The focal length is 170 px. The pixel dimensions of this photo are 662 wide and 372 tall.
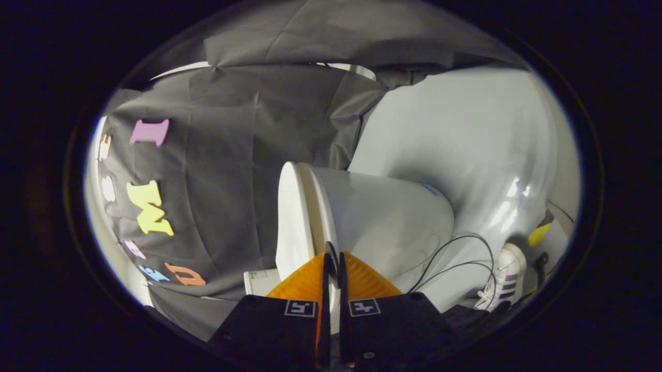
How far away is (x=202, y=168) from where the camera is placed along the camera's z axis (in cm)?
70.7

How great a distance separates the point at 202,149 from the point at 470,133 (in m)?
1.130

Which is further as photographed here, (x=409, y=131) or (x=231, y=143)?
(x=231, y=143)

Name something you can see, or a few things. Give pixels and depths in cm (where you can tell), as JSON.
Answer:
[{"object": "black cloth wall", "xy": [232, 171], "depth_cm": 81.8}, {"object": "seat", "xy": [321, 206]}, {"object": "pale glossy floor", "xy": [466, 145], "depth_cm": 28.7}, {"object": "toilet bowl", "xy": [393, 217]}, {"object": "white sneaker", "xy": [504, 279]}]

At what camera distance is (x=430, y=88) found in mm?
379

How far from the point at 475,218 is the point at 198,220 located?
1.271 meters

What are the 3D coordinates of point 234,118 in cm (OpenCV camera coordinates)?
(-54.8, -43.2, 69.6)

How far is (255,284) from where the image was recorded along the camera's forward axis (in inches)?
18.15

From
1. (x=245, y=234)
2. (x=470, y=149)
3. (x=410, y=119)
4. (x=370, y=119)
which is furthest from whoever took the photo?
(x=245, y=234)

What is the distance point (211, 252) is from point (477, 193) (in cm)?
142.2

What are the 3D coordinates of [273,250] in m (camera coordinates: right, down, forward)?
(-0.472, 0.546, 1.125)

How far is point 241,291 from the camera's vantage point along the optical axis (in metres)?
1.037

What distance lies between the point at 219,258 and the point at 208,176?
69.2 cm

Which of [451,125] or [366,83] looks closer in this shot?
[451,125]

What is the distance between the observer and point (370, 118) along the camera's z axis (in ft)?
2.646

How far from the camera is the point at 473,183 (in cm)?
26.8

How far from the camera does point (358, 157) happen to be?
3.021ft

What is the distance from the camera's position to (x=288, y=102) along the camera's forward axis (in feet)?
2.496
